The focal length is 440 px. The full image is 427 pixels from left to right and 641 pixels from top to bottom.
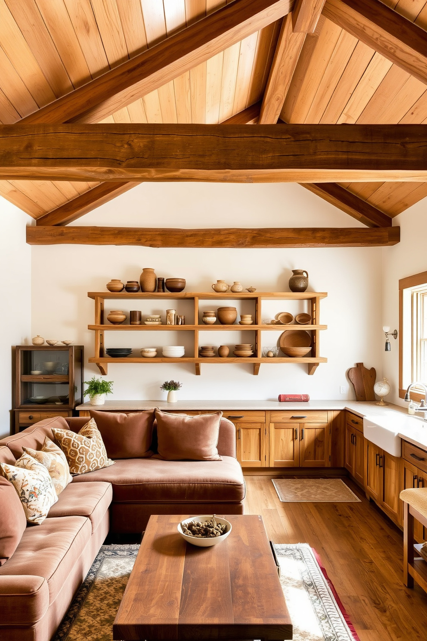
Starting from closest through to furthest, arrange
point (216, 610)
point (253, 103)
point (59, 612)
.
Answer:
1. point (216, 610)
2. point (59, 612)
3. point (253, 103)

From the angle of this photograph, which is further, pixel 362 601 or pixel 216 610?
pixel 362 601

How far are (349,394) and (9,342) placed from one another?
396cm

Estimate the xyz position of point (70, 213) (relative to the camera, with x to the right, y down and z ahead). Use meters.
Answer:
(-1.68, -1.25, 5.17)

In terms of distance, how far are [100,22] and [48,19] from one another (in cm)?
33

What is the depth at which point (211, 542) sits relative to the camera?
2199 millimetres

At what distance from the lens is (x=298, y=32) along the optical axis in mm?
3178

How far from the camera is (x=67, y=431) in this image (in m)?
3.48

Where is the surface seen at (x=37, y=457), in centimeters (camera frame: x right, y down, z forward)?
(-117, 91, 292)

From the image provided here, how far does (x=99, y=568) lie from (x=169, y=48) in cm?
364

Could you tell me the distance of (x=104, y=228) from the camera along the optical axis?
5.22 m

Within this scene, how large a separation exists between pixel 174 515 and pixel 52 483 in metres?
0.88

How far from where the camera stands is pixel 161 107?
414 cm

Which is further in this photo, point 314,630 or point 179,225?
point 179,225

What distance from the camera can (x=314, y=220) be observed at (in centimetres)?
540

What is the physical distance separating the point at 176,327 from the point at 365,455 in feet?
7.82

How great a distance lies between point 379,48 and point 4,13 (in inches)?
95.0

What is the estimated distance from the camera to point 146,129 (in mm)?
2879

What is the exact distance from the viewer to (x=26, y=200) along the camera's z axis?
4730mm

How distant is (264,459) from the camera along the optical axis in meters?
4.84

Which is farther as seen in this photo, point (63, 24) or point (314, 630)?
point (63, 24)

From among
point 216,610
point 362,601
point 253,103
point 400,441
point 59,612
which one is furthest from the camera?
point 253,103

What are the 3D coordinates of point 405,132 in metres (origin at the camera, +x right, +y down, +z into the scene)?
(1.25, -1.22, 2.87)
